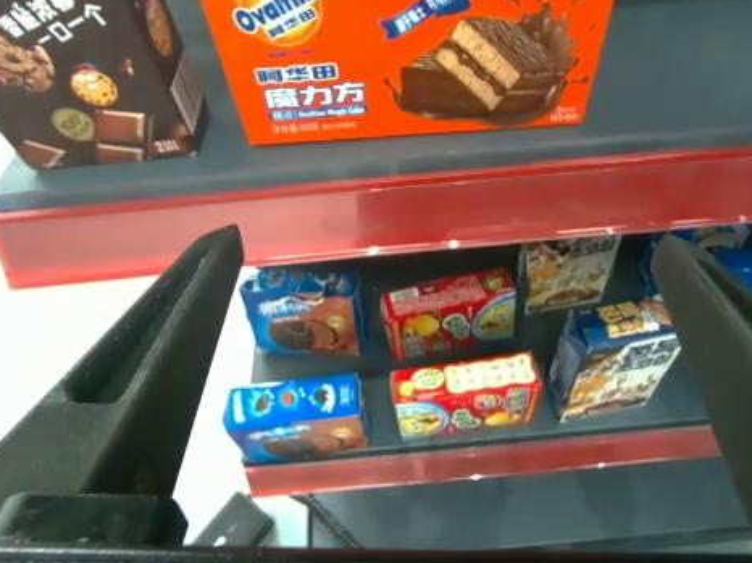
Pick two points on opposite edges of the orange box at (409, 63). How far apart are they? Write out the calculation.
Physical size ≈ 14.4 cm
Opposite edges: (223, 63), (596, 63)
Size in the image = 596 - 223 = 373 px
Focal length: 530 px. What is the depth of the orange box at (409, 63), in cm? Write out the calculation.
Depth = focal length × physical size / size in the image = 530 × 14.4 / 373 = 20.5 cm
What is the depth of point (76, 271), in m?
0.223
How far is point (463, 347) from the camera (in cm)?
52.0
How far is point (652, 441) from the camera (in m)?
0.476
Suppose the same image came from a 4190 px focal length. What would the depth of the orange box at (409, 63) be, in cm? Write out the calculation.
Depth = focal length × physical size / size in the image = 4190 × 14.4 / 373 = 161.8 cm
